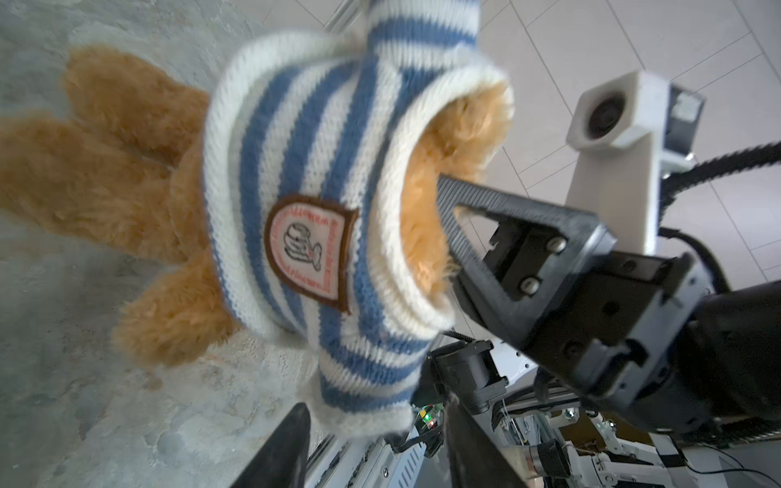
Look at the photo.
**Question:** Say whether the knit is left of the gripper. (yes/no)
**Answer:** Yes

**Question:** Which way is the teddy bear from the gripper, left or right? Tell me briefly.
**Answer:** The answer is left.

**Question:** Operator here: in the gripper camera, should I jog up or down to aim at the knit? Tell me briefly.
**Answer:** Looks like up.

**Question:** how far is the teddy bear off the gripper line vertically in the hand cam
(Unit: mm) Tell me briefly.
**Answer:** Should be 69 mm up.

